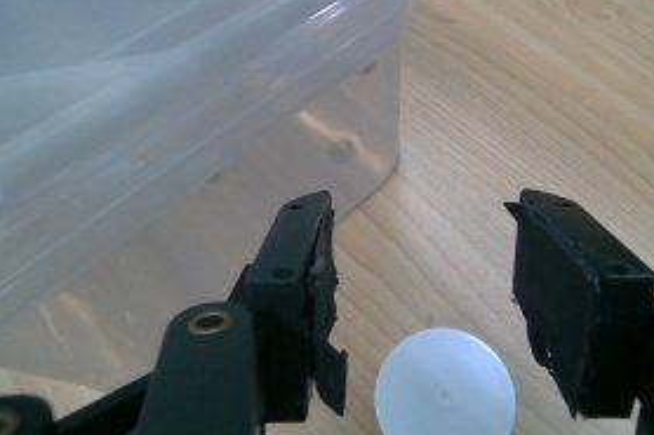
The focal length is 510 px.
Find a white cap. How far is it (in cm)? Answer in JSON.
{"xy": [445, 396], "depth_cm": 14.4}
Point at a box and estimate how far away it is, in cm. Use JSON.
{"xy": [118, 114], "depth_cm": 11.5}
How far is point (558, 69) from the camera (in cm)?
27.2
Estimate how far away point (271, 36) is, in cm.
13.3
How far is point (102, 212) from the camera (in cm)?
12.3
